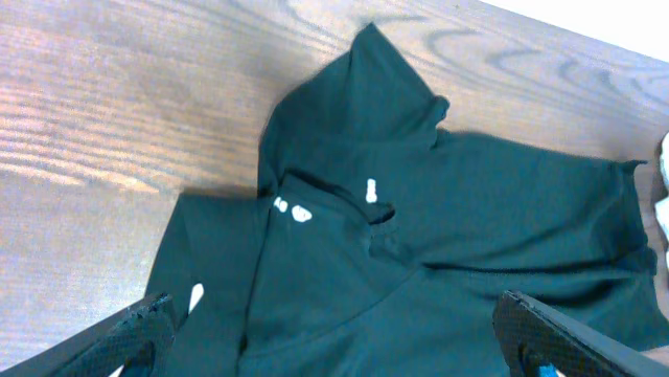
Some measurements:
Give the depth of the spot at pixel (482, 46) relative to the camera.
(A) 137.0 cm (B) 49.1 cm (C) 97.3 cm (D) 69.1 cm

(B) 49.1 cm

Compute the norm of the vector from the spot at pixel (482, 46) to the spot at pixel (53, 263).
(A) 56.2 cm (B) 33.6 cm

(A) 56.2 cm

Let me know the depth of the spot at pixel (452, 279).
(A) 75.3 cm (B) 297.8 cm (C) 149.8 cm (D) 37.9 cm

(D) 37.9 cm

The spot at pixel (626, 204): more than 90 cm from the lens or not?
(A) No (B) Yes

(A) No

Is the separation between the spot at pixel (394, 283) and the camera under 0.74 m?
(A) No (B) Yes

(B) Yes

